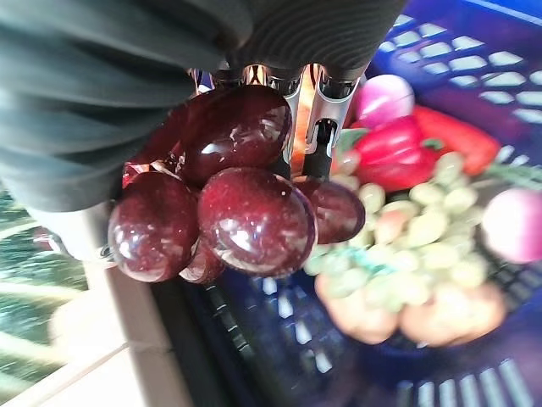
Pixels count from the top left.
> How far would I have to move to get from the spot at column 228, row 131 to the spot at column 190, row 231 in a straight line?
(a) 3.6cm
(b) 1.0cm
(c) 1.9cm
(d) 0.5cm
(a)
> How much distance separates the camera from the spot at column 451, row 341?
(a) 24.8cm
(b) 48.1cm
(a)
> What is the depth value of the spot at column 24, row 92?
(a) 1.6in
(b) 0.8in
(a)
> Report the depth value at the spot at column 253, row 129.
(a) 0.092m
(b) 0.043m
(a)
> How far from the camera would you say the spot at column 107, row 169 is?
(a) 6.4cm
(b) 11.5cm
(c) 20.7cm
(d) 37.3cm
(a)
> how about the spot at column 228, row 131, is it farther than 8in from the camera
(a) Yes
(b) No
(b)
